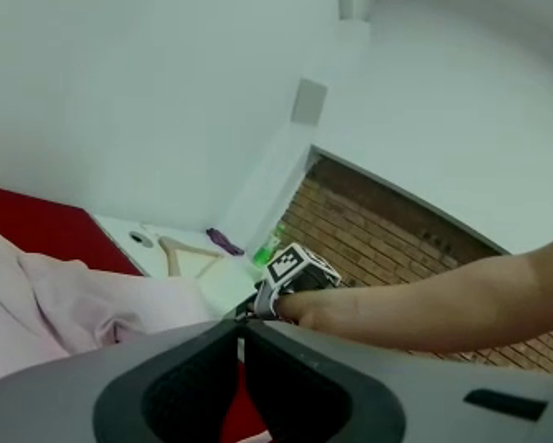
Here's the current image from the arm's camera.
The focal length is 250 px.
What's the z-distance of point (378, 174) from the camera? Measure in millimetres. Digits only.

1194

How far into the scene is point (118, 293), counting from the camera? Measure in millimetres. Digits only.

299

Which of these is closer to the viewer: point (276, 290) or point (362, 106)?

point (276, 290)

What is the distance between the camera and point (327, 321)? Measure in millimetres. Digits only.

286

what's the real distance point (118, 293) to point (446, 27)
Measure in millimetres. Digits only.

2037

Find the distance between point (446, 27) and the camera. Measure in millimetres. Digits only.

1181

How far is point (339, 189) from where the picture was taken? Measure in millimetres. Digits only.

1371

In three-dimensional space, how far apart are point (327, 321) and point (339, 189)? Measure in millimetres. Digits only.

1159

